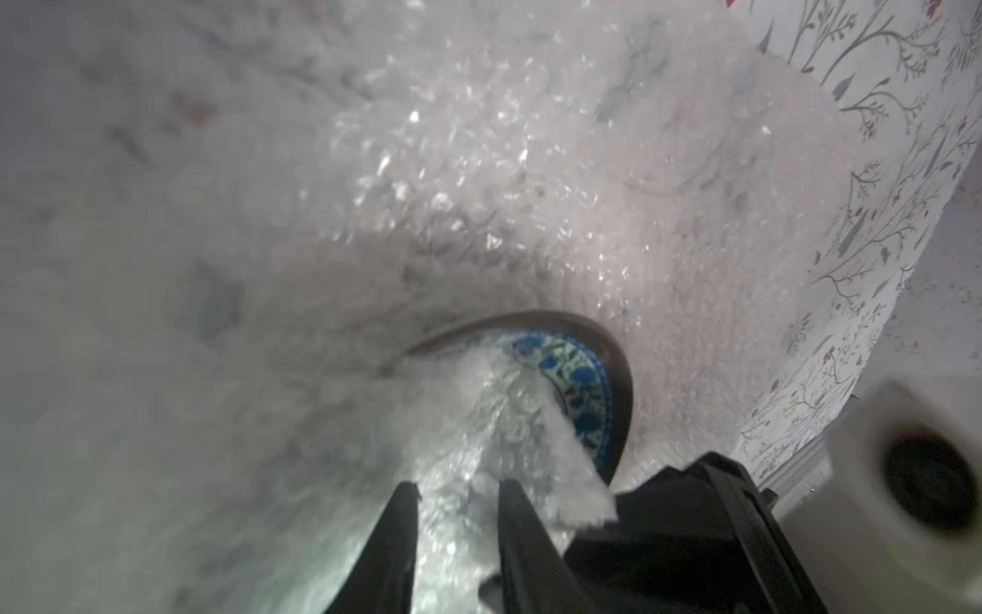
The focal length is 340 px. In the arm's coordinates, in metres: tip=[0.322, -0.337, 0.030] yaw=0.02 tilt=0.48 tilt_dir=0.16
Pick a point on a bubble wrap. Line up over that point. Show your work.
Bubble wrap: at (298, 182)
Spot straight below the gripper: (461, 471)
Gap right in the picture ≈ -0.029 m
Gap up in the picture ≈ 0.079 m
Picture right, in the arm's axes = (cos(yaw), sin(yaw)) = (cos(0.02), sin(0.02)) = (1.000, 0.020)
Picture up, in the arm's axes = (-sin(yaw), cos(yaw)) = (-0.020, 1.000)
Move = gap right × picture right + gap up × picture up = -0.029 × (1.000, 0.020) + 0.079 × (-0.020, 1.000) = (-0.031, 0.078) m
Goal = tip + move = (0.322, -0.337) + (-0.031, 0.078) = (0.291, -0.259) m
Length of the move = √((-0.031)² + 0.078²) = 0.084 m
Already lined up (within 0.02 m)? 0.084 ≥ 0.02, so no
